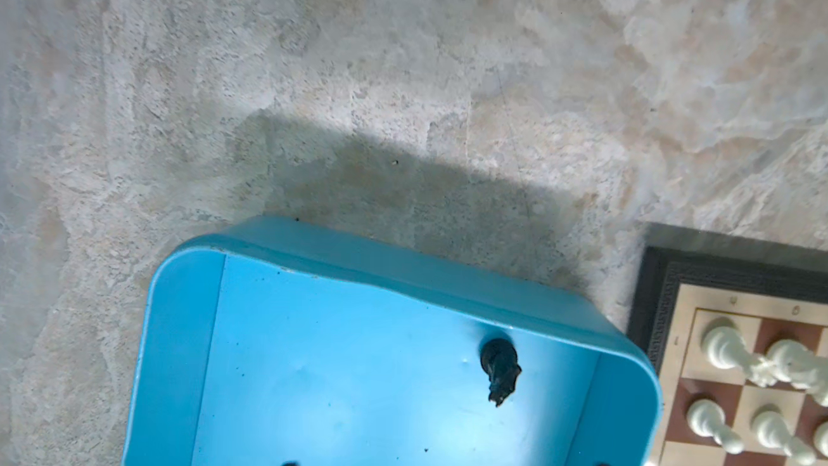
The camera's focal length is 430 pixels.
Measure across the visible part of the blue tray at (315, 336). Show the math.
True size ≈ 18.5 cm
Opposite edges: (131, 405), (641, 463)
Apparent size = √((641 − 131)² + (463 − 405)²) = 513 px
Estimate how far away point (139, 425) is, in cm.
15.3
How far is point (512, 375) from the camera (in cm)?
18.2
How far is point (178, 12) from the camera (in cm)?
18.2
